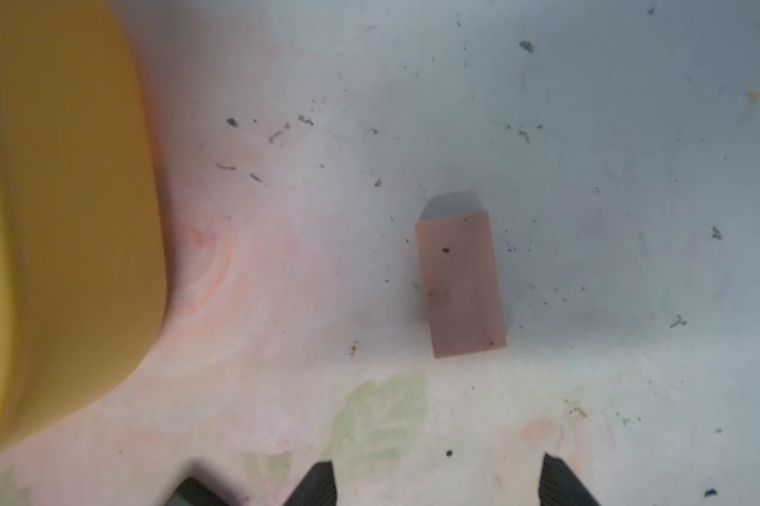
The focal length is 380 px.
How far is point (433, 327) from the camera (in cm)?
13.0
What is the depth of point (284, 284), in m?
0.140
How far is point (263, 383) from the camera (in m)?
0.142
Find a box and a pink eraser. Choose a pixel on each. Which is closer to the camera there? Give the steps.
Box: pixel (58, 202), depth ~ 8.7 cm
Pink eraser: pixel (462, 284), depth ~ 12.9 cm
Comparison: 8.7 < 12.9
Closer: box
